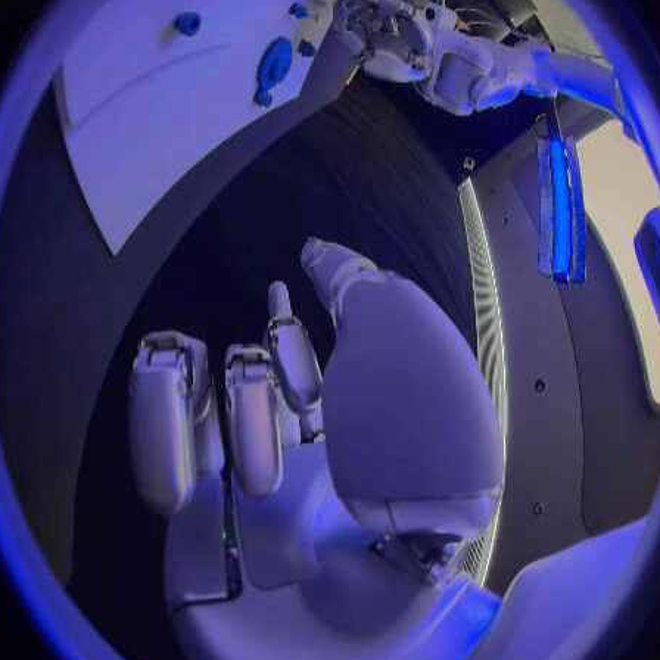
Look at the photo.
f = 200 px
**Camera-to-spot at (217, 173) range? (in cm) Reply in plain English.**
About 23.1 centimeters from the camera.

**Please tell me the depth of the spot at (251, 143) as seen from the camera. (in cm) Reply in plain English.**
27.0 centimeters.

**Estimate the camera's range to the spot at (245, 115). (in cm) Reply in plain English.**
Depth: 19.7 centimeters.

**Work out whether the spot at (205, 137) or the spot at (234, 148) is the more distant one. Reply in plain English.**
The more distant is the spot at (234, 148).

